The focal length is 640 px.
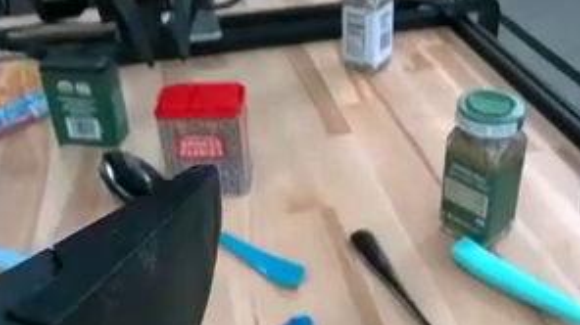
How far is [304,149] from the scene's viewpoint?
0.572m

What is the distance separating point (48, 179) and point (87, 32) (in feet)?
0.881

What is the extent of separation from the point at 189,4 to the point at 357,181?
0.198 meters

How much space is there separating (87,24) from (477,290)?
0.577 meters

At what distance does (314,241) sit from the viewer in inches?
18.62

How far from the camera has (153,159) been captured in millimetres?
570

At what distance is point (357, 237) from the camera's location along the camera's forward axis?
0.468 m

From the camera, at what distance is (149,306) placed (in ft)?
0.282

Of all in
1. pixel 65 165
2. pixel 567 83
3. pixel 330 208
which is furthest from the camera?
pixel 567 83

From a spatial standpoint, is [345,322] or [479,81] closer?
[345,322]

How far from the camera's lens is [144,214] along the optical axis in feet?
0.295

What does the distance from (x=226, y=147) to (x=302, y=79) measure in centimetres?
21.3

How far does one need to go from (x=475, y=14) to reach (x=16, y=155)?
20.78 inches

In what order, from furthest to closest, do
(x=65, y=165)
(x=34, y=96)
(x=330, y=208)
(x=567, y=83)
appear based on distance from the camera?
(x=567, y=83)
(x=34, y=96)
(x=65, y=165)
(x=330, y=208)

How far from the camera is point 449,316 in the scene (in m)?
0.408

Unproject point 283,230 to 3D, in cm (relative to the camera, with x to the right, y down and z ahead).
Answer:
(-0.4, 4.9, 48.5)

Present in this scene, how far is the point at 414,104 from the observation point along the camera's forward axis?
0.623m

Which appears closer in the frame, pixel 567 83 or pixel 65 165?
pixel 65 165

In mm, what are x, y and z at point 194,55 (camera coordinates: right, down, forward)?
(-107, -123, 738)

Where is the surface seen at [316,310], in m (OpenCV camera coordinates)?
(0.018, 0.093, 0.421)

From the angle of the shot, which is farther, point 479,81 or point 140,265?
point 479,81

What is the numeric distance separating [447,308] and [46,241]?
0.290 meters

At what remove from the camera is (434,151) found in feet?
1.829
